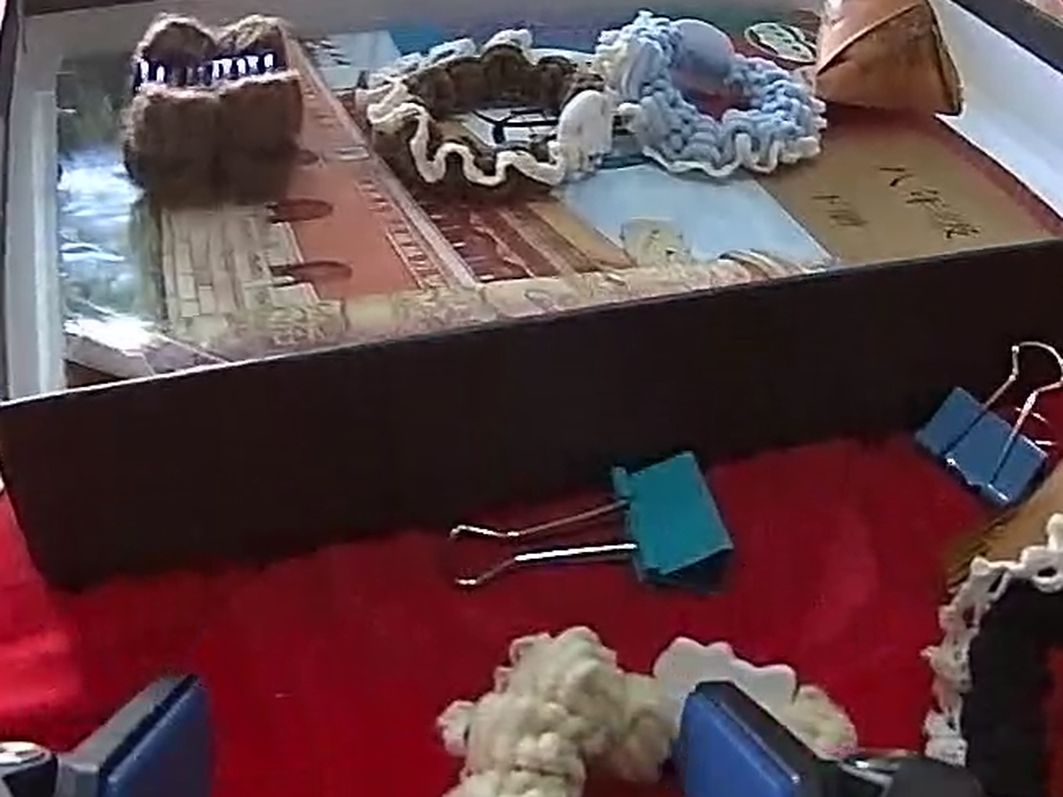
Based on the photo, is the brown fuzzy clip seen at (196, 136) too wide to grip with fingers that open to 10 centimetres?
no
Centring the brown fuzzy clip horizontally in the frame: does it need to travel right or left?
right
